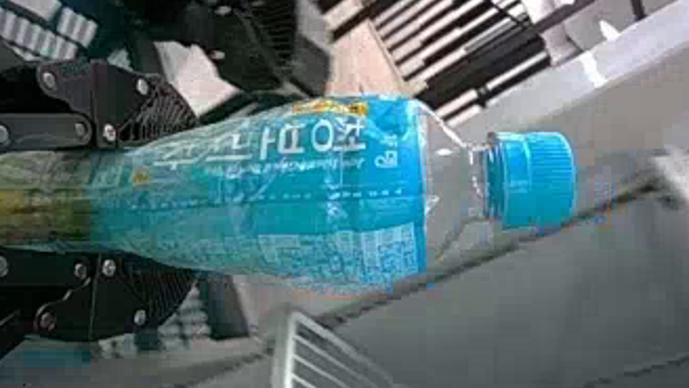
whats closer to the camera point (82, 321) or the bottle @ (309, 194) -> the bottle @ (309, 194)
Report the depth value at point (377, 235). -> 10.1 cm
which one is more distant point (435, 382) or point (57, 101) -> point (435, 382)
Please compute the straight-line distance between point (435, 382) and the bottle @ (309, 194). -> 44.6 cm
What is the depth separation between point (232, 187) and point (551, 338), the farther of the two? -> 32.1 cm
